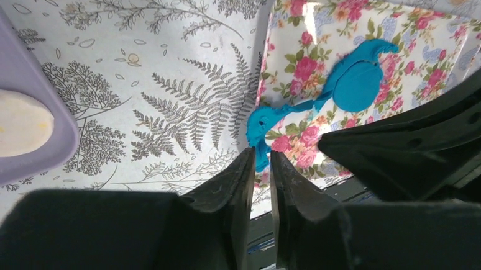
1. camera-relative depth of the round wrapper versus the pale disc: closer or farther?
farther
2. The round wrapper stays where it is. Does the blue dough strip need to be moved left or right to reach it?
right
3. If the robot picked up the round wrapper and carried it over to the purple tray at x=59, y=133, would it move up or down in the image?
down
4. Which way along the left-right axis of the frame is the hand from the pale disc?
right
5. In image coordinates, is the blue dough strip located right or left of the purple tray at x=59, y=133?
right
